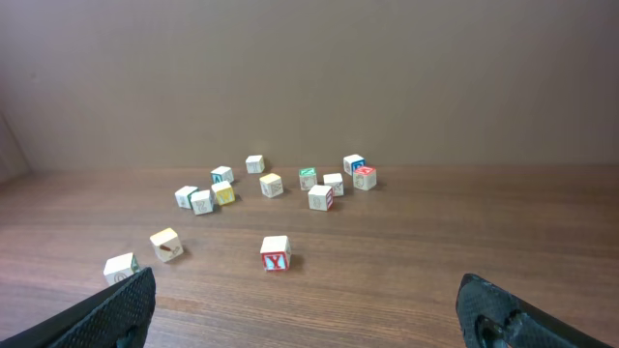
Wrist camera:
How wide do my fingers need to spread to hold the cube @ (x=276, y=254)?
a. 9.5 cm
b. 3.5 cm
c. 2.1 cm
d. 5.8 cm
b. 3.5 cm
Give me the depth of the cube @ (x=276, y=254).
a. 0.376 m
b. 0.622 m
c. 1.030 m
a. 0.376 m
